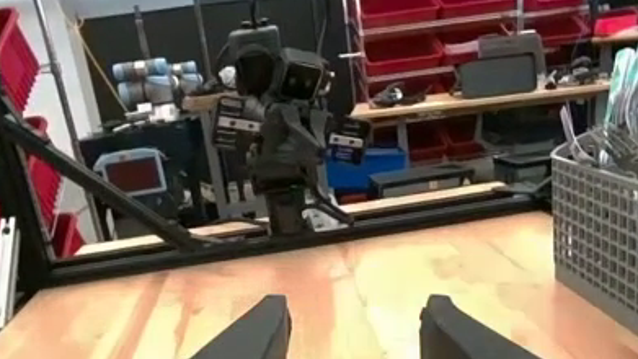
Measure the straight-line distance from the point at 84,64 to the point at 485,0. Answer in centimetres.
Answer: about 321.4 cm
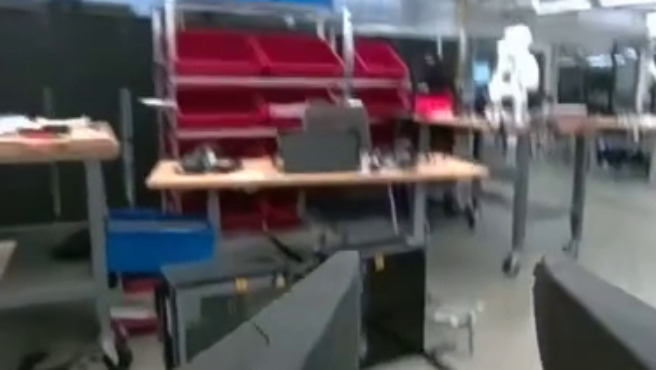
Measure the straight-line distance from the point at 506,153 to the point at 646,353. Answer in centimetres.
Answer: about 388.6 cm
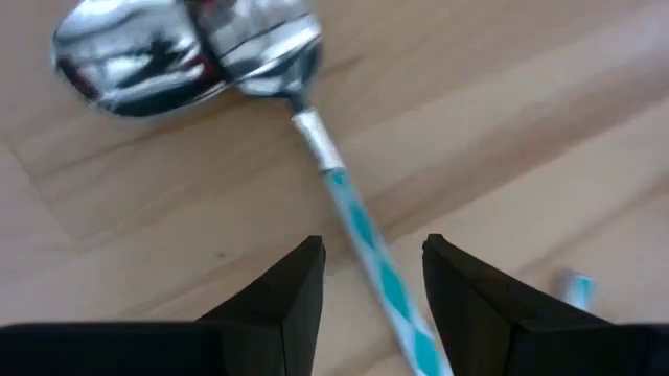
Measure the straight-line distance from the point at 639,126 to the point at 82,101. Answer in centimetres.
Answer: about 23.7 cm
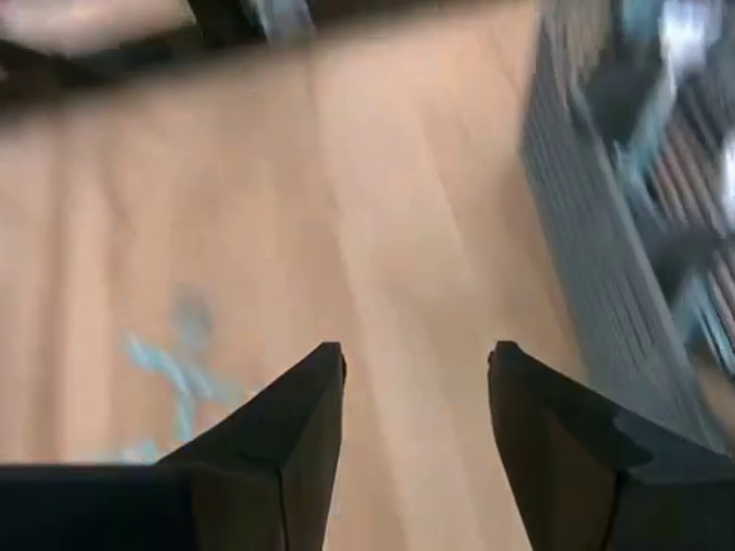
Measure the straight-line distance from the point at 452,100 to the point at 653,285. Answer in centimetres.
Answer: about 26.5 cm
